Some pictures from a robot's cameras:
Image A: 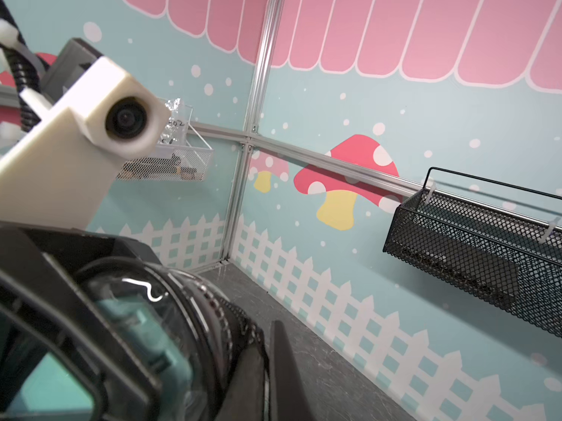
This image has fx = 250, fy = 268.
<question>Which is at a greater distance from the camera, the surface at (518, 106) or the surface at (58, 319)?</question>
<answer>The surface at (518, 106) is the farther one.</answer>
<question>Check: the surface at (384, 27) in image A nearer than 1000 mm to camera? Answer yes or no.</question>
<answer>yes</answer>
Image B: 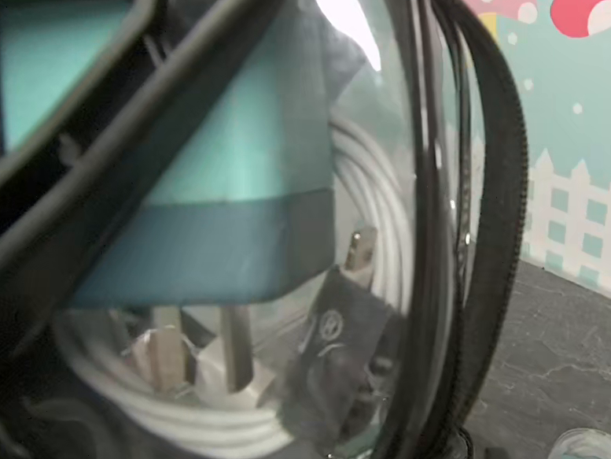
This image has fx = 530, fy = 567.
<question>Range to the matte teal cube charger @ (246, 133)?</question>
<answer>The depth is 72 mm.</answer>
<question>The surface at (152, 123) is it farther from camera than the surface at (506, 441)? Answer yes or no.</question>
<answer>no</answer>
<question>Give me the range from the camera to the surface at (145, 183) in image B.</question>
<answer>75 mm from the camera.</answer>
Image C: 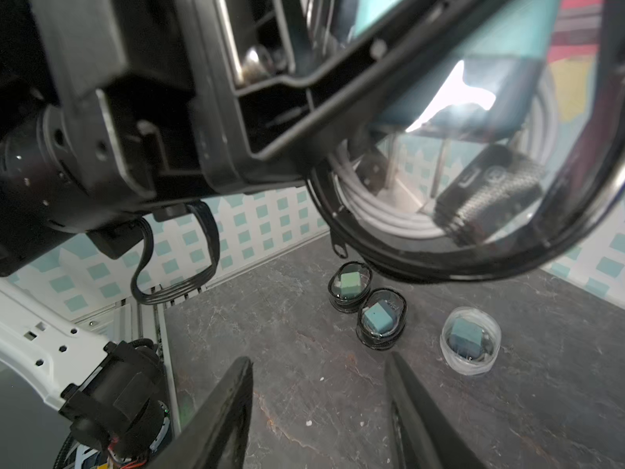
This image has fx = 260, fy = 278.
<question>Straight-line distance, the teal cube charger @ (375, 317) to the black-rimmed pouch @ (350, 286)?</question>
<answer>Estimated: 78 mm.</answer>
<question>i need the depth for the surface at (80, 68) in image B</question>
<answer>The depth is 77 mm.</answer>
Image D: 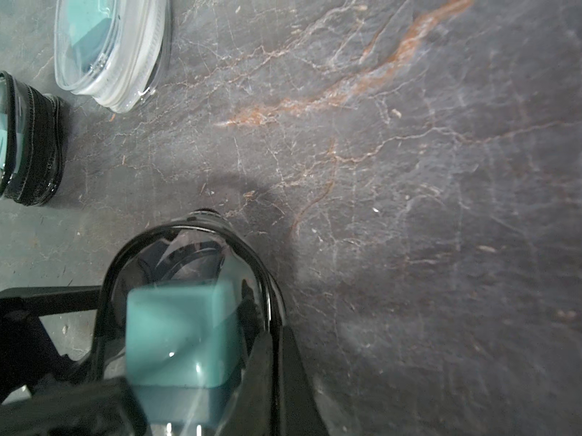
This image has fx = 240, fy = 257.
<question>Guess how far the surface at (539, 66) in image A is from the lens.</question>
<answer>Maybe 446 mm.</answer>
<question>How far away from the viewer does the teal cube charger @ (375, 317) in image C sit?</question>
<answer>I'd estimate 465 mm.</answer>
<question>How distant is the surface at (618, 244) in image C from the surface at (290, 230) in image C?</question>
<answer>Straight line: 691 mm.</answer>
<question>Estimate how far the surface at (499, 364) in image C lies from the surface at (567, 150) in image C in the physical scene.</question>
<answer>It comes to 476 mm.</answer>
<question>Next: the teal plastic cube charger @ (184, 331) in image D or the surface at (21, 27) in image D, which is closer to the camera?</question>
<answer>Pretty sure it's the teal plastic cube charger @ (184, 331) in image D.</answer>
